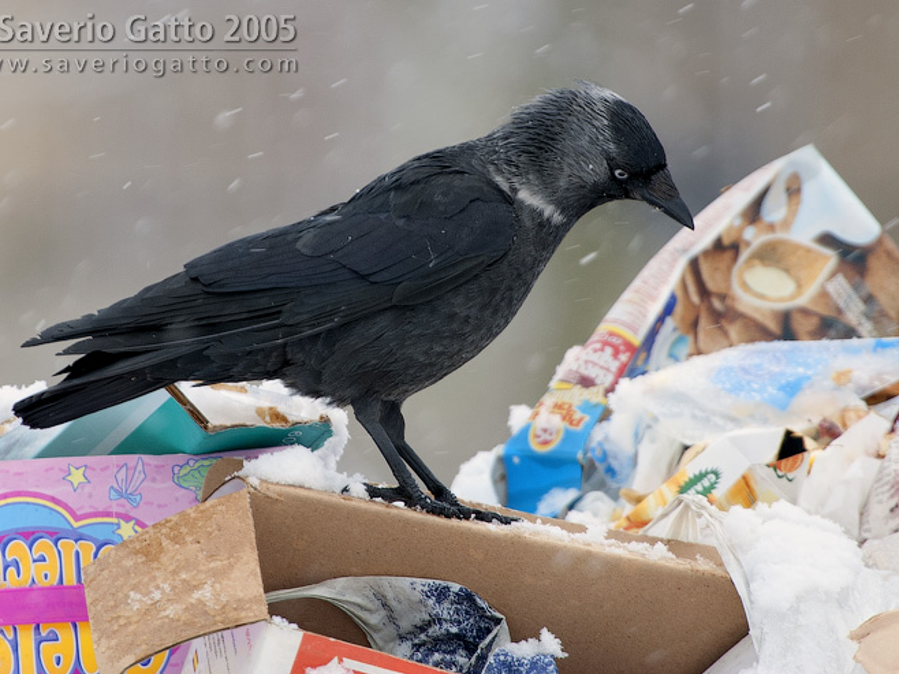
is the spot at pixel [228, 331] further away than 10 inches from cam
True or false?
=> True.
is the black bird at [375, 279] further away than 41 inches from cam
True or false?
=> False.
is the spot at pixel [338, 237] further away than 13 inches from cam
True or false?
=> True.
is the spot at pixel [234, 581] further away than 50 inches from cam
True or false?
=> False.
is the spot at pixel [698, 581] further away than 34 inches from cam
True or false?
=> False.
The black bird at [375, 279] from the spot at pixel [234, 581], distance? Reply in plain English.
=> A straight line from the black bird at [375, 279] to the spot at pixel [234, 581] would be 19 centimetres long.
